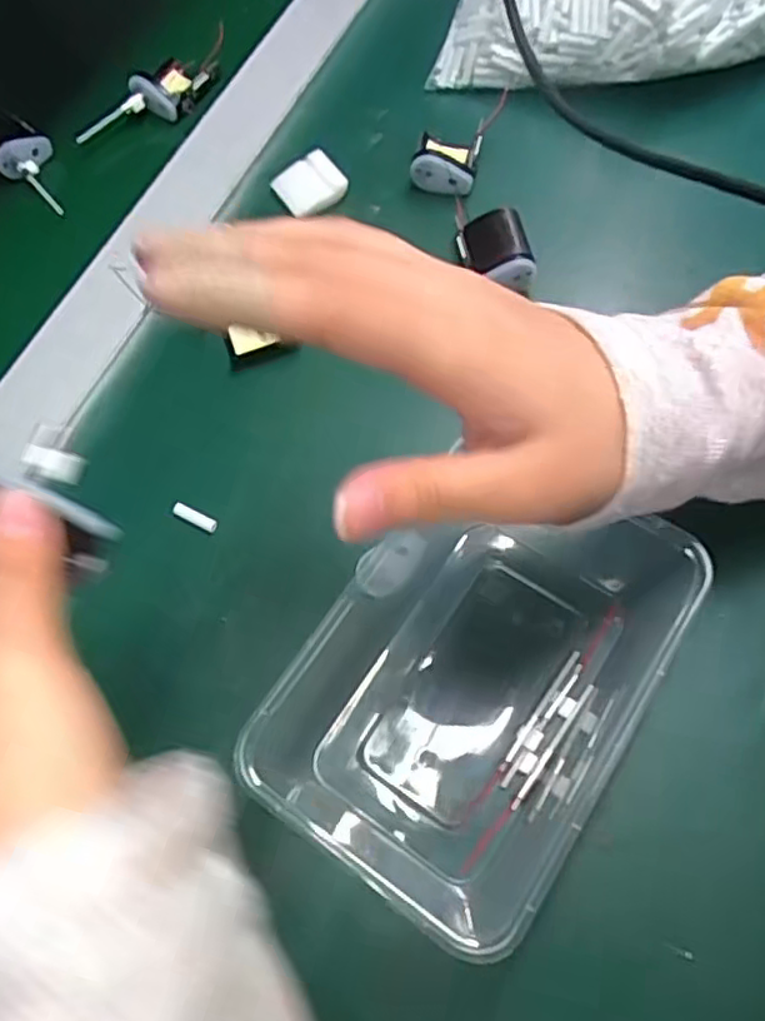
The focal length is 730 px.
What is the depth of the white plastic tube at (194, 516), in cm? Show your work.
Edges: (172, 507), (216, 529)
Physical span ~ 2.3 cm
Span in the image = sqrt((216 - 172)**2 + (529 - 507)**2) = 49 px
Distance from the camera = focal length * physical span / span in the image = 730 * 2.3 / 49 = 34.3 cm
